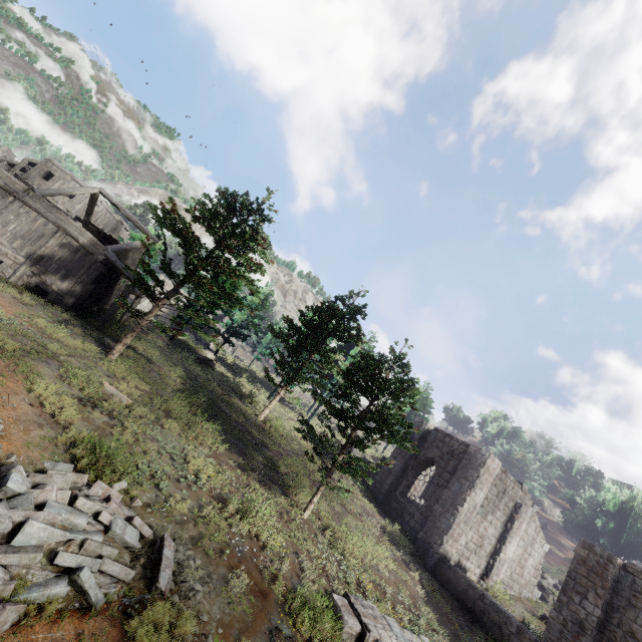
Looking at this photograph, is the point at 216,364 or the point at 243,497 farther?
the point at 216,364

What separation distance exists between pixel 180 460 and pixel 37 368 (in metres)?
4.99

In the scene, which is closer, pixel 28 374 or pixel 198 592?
pixel 198 592

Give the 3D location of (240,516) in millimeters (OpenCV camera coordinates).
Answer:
(-2303, 5565, 9156)

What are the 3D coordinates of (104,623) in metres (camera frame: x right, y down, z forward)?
(-3.30, 4.61, 4.89)

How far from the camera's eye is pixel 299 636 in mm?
6934

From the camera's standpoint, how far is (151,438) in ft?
34.1

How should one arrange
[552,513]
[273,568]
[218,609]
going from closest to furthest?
1. [218,609]
2. [273,568]
3. [552,513]

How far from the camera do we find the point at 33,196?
17.2 metres

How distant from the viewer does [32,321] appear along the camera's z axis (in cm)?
1299

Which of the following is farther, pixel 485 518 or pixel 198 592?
pixel 485 518

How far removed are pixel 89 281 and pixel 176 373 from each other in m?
6.97

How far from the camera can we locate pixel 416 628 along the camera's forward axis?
413 inches

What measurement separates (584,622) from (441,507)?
22.0ft

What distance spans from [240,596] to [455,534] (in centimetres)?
1474

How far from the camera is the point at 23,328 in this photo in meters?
12.0

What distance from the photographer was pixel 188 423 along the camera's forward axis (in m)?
12.9

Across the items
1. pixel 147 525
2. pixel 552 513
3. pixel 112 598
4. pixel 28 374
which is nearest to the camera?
pixel 112 598

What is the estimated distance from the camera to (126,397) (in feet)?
37.8

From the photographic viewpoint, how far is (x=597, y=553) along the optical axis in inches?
509

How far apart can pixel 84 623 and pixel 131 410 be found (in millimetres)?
6678

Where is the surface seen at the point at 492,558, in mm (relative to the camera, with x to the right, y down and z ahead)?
(10148, 14077, 19047)

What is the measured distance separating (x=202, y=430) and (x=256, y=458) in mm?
3245
